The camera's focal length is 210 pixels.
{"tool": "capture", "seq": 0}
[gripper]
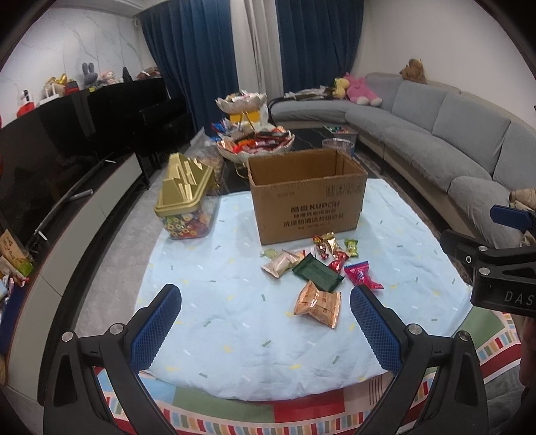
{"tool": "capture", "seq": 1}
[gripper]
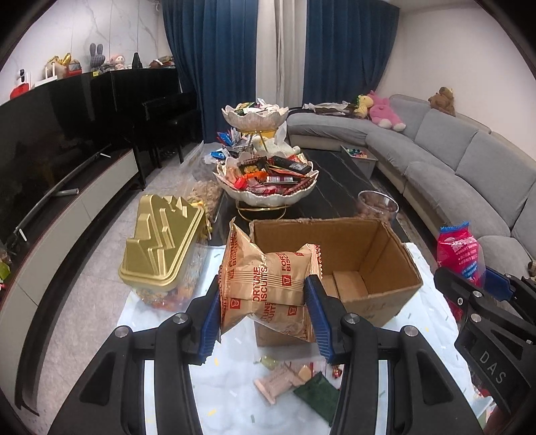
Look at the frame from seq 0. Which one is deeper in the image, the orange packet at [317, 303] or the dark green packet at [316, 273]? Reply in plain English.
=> Comparing the dark green packet at [316, 273] with the orange packet at [317, 303], the object at greater depth is the dark green packet.
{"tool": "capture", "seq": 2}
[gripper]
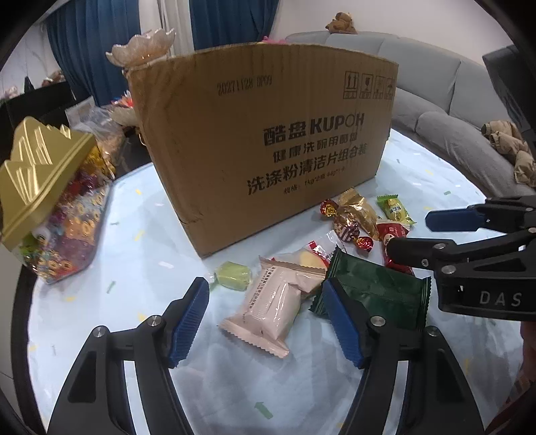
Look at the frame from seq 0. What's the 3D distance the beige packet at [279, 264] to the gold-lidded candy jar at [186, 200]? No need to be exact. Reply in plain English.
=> The 3D distance between the beige packet at [279, 264] and the gold-lidded candy jar at [186, 200] comes to 10 in.
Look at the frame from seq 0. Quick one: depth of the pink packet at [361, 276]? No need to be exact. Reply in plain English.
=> The pink packet at [361, 276] is at a depth of 13 in.
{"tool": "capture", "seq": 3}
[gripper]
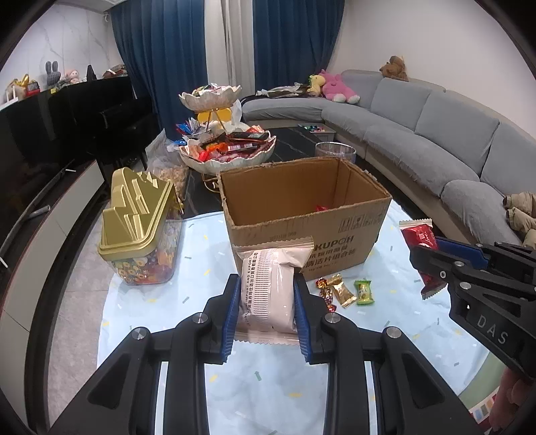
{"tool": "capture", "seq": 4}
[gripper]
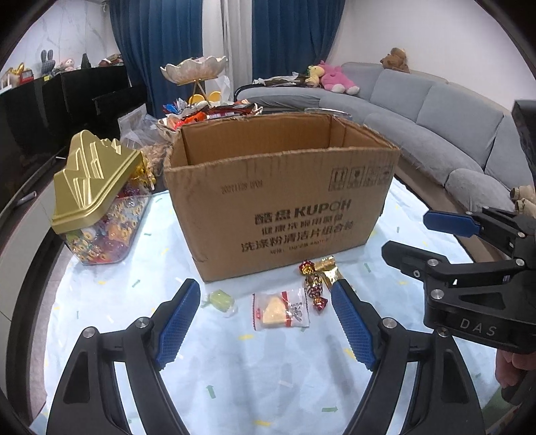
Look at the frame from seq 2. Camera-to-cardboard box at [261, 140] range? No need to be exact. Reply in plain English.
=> The camera's distance to the cardboard box at [261, 140] comes out to 5 in.
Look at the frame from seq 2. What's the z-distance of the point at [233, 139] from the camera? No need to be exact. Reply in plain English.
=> The distance from the camera to the point at [233, 139] is 4 in.
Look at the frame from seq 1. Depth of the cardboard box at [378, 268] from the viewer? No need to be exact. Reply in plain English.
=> The cardboard box at [378, 268] sits 13 in from the camera.
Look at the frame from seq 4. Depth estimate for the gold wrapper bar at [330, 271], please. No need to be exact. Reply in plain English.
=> The gold wrapper bar at [330, 271] sits 9 in from the camera.
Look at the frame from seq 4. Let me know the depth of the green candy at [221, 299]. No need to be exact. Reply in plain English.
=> The camera sees the green candy at [221, 299] at a depth of 8 in.
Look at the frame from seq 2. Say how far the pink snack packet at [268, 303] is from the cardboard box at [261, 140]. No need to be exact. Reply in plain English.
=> The pink snack packet at [268, 303] and the cardboard box at [261, 140] sit about 4 in from each other.
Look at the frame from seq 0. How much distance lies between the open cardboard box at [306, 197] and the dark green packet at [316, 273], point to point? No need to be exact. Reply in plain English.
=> The open cardboard box at [306, 197] and the dark green packet at [316, 273] sit about 6 in from each other.
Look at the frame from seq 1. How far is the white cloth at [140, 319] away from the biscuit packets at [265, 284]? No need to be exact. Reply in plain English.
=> Measured in 3D, the distance from the white cloth at [140, 319] to the biscuit packets at [265, 284] is 14 in.
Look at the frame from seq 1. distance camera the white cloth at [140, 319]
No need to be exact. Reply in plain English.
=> The white cloth at [140, 319] appears at a camera distance of 12 in.
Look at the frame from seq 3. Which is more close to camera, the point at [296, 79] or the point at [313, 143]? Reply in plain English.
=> Of the point at [296, 79] and the point at [313, 143], the camera is closer to the point at [313, 143].
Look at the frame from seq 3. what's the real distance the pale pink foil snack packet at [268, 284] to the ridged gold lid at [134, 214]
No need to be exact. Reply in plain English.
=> The 3D distance between the pale pink foil snack packet at [268, 284] and the ridged gold lid at [134, 214] comes to 11 in.
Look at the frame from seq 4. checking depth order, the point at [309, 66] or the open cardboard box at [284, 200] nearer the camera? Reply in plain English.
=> Between the point at [309, 66] and the open cardboard box at [284, 200], the lens is nearest to the open cardboard box at [284, 200].
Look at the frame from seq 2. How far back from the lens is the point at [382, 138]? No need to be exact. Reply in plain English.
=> The depth of the point at [382, 138] is 7 in.
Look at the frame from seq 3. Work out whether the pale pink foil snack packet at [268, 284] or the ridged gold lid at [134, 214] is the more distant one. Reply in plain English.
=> Out of the pale pink foil snack packet at [268, 284] and the ridged gold lid at [134, 214], the one further from the camera is the ridged gold lid.
